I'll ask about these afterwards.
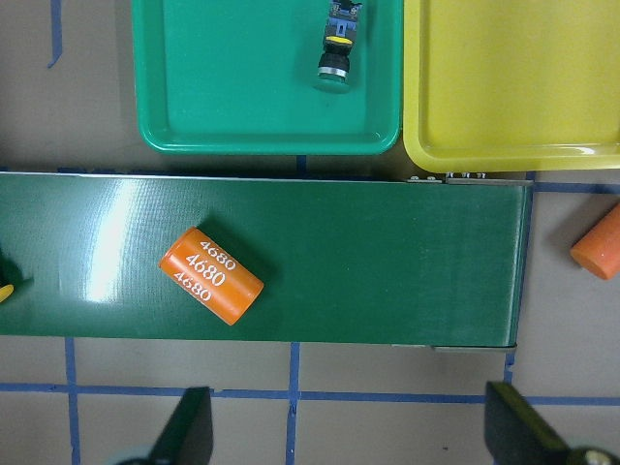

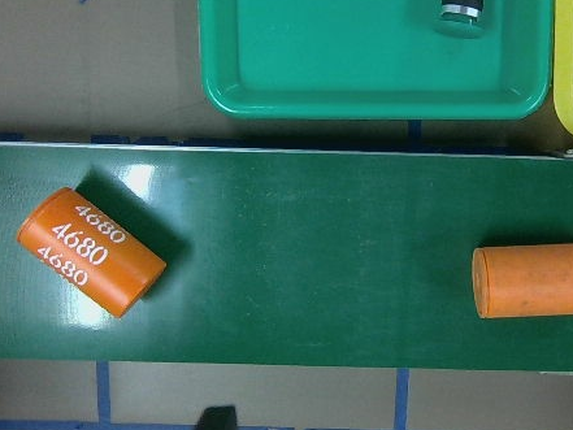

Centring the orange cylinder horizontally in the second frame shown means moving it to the right.
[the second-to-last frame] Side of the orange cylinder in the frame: left.
